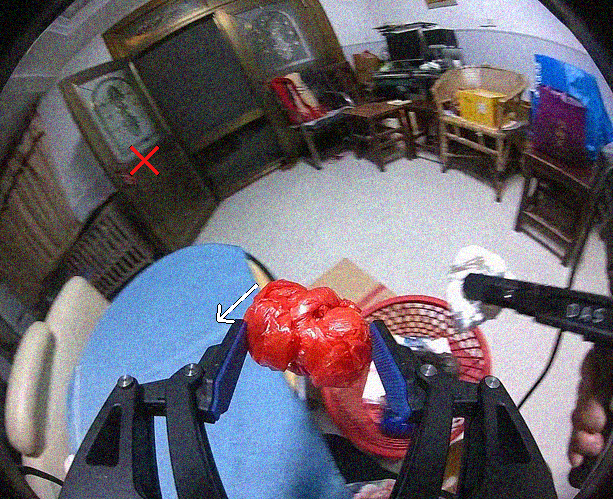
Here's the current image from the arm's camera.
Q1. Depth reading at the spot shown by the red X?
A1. The depth is 154.2 cm.

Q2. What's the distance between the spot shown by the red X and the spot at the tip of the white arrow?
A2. Somewhere around 192.9 cm.

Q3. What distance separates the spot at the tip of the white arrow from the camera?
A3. 42.1 cm or so.

